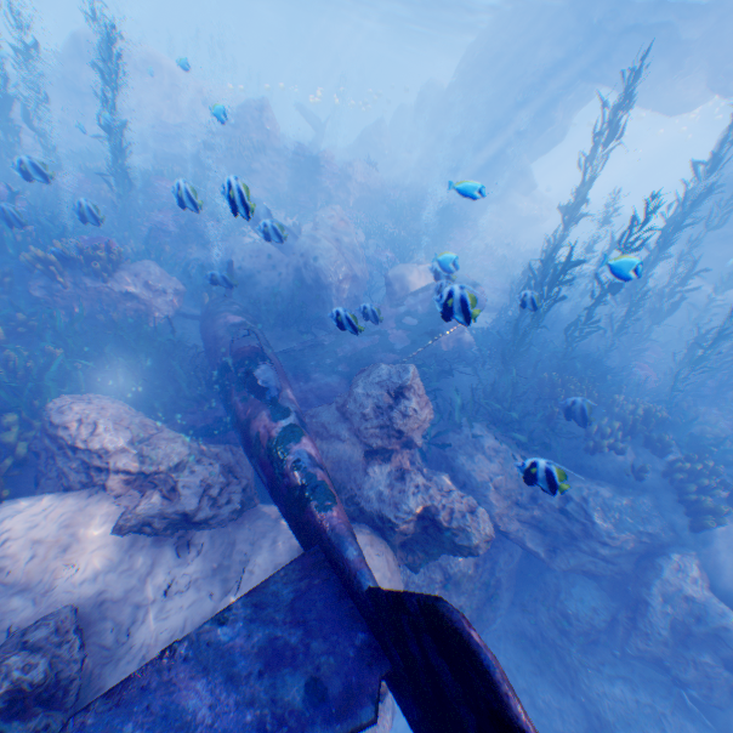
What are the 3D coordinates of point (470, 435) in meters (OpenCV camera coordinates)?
(2.49, 1.65, 9.32)

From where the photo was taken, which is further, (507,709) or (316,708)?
(316,708)

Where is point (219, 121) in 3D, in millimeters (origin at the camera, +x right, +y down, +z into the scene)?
(-3548, -5885, 9362)

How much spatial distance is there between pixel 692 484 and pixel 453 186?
8.31 metres

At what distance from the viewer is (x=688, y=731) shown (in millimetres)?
7802

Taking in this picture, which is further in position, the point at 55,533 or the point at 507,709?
the point at 55,533

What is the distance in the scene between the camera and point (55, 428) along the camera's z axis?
547 cm

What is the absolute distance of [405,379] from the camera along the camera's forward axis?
678 cm

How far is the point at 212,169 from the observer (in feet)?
62.0

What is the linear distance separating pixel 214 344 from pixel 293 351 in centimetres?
212

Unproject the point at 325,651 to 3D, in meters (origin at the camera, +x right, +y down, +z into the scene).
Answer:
(-0.35, 2.47, 3.37)

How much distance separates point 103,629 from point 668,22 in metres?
27.5

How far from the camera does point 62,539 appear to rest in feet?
15.9

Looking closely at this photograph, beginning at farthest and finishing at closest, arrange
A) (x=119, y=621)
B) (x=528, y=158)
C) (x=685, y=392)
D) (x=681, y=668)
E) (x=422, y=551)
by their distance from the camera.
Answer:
(x=528, y=158) > (x=685, y=392) > (x=681, y=668) > (x=422, y=551) > (x=119, y=621)

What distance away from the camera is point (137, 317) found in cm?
941

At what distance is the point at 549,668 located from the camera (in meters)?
9.56

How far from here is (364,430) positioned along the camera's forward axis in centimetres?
682

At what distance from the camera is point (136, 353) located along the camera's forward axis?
7.77m

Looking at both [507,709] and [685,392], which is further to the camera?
[685,392]

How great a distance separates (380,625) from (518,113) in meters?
31.0

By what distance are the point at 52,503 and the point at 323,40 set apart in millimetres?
65587

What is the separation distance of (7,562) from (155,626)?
75.1 inches

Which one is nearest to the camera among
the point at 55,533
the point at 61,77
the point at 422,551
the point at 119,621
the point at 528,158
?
the point at 119,621
